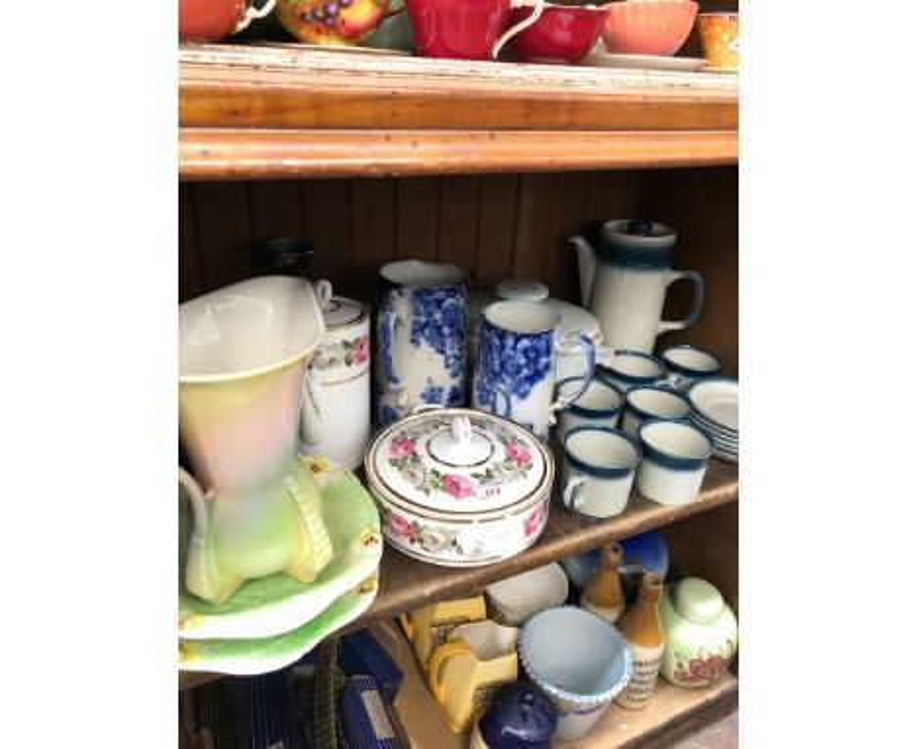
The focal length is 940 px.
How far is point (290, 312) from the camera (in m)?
0.854
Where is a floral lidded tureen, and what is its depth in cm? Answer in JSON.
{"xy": [459, 487], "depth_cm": 95.3}
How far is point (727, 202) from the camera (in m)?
1.244
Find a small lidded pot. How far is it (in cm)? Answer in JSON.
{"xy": [337, 383], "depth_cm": 97.6}
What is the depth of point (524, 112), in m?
0.773
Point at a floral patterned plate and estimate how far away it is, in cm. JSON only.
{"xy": [283, 589], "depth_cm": 84.4}
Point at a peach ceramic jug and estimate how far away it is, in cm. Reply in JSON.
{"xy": [249, 434], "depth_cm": 77.0}
